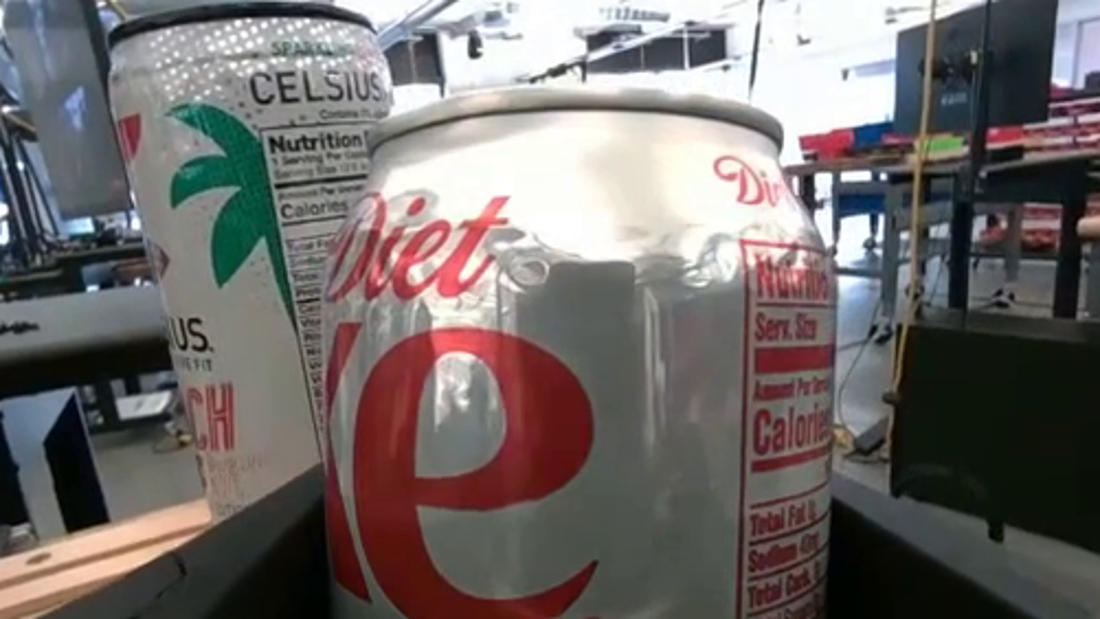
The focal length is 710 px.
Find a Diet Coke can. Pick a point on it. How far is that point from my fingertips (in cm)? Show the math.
Where the fingertips would meet: pixel (575, 488), depth ≈ 10.9 cm
Diet Coke can: pixel (582, 271), depth ≈ 6.8 cm
Ahead = object depth - fingertip depth = 6.8 - 10.9 = -4.1 cm
Right of the fingertips ≈ -0.3 cm
Down from the fingertips ≈ -2.8 cm
Straight-line distance = sqrt(ahead^2 + right^2 + down^2) = sqrt((-4.1)^2 + (-0.3)^2 + (-2.8)^2) = 5.0 cm
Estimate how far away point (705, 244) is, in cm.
7.1
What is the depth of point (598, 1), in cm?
489.7
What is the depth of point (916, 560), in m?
0.075
